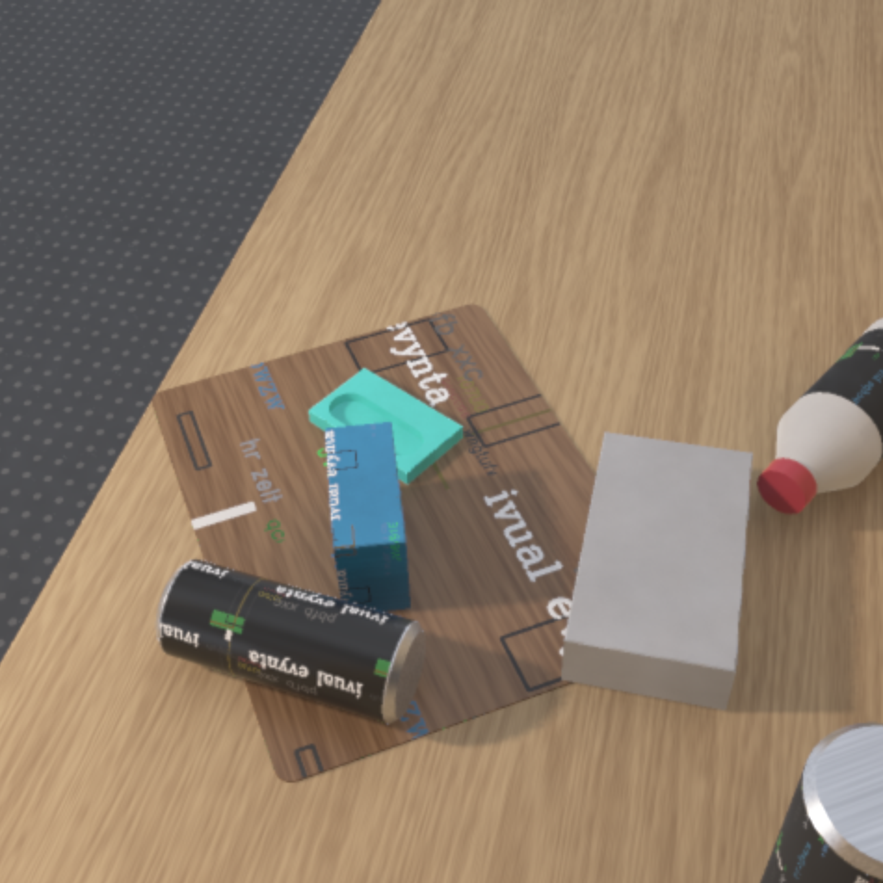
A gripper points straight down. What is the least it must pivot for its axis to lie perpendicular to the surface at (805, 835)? About 90 deg
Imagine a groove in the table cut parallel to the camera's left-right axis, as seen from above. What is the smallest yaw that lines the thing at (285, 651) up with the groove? About 20 deg
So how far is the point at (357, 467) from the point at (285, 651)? About 116 millimeters
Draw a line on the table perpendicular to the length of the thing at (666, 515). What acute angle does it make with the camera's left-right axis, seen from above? About 14 deg
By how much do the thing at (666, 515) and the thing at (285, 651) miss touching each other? About 70 millimeters
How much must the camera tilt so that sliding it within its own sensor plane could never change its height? About 44 deg
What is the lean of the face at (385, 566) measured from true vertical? About 0 deg
